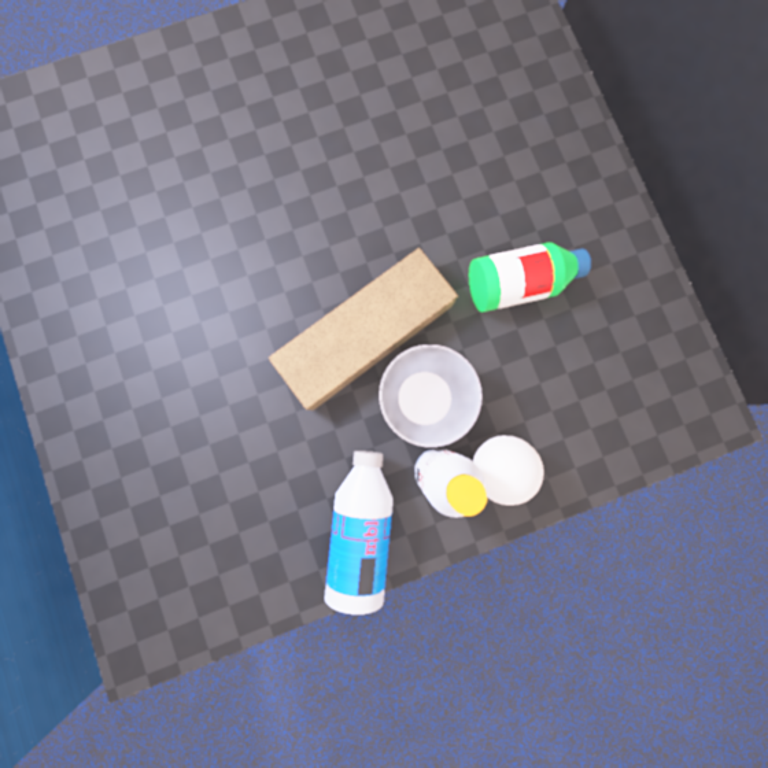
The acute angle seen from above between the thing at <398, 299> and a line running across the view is 37°.
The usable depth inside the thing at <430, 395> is 0.05 m.
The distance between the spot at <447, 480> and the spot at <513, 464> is 0.09 m.
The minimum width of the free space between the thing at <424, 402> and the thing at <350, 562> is 0.03 m.
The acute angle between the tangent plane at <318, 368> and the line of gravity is 90°.
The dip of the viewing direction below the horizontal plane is 84°.
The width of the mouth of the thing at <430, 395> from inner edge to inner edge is 0.10 m.
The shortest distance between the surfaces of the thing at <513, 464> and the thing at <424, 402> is 0.03 m.
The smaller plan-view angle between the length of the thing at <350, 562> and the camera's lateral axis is 84°.
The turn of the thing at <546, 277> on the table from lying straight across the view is 13°.
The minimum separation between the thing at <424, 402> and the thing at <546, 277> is 0.07 m.
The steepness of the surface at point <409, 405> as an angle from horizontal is 1°.
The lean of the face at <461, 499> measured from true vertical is 90°.
